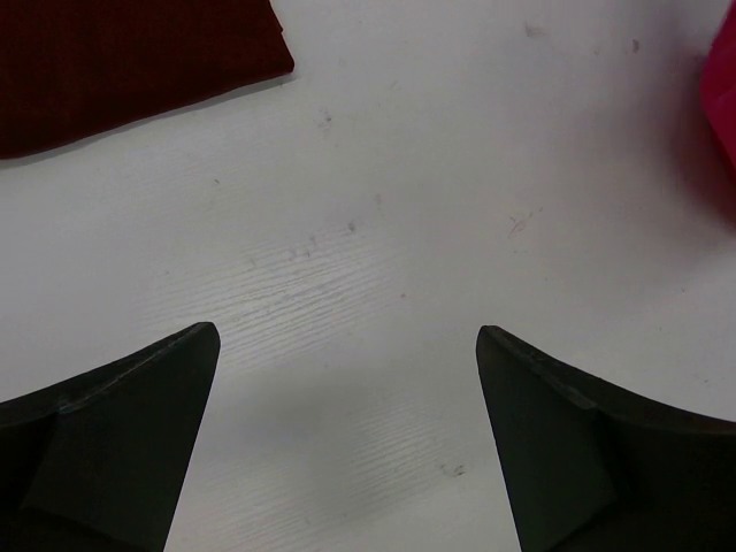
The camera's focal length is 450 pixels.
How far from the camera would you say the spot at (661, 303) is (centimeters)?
35.3 cm
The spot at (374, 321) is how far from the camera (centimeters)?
32.2 cm
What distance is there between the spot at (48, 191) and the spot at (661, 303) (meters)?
0.462 m
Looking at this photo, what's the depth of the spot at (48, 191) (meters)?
0.304 m
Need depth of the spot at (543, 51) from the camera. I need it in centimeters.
36.9 cm
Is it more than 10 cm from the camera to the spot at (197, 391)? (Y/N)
Y
